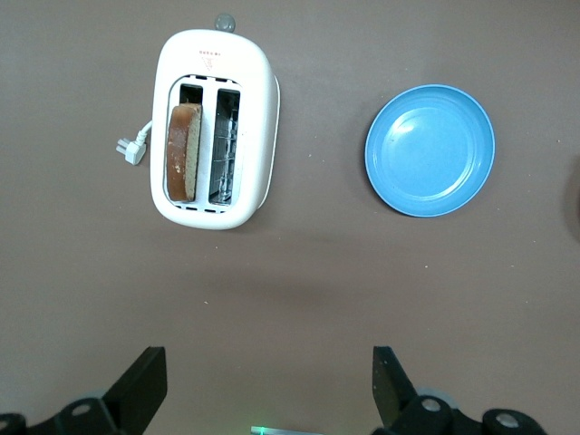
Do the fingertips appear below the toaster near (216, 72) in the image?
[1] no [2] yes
[2] yes
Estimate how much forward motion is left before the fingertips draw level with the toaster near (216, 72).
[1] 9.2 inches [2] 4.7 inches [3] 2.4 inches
[1] 9.2 inches
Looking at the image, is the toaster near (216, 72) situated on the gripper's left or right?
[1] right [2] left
[2] left
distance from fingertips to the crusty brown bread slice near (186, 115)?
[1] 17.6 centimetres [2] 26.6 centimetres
[2] 26.6 centimetres
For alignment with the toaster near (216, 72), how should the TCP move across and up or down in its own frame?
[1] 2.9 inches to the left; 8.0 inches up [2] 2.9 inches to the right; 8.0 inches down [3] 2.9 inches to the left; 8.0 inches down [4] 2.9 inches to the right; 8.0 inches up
[1] 2.9 inches to the left; 8.0 inches up
